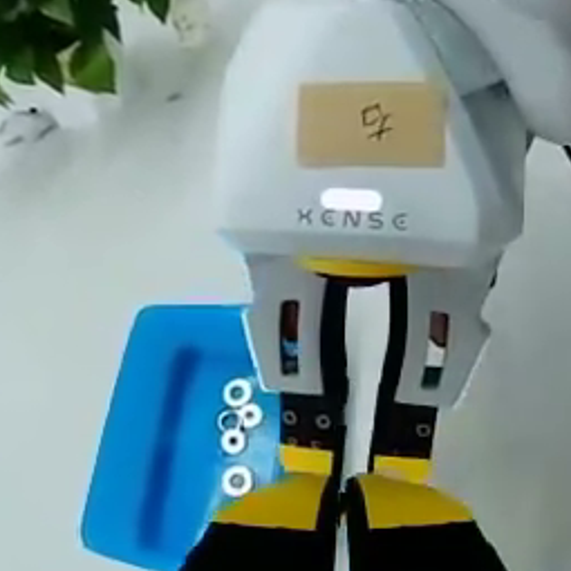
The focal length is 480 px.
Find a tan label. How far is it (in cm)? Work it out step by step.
Position in the image: (357, 124)
Edges: (298, 124), (444, 124)
Span in the image = 444 − 298 = 146 px
Actual span ≈ 2.5 cm
Depth = focal length × actual span / span in the image = 480 × 2.5 / 146 = 8.2 cm
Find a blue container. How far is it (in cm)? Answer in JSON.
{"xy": [157, 493], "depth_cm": 27.0}
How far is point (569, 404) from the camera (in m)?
0.269
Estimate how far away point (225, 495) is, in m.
0.266
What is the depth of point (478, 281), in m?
0.147
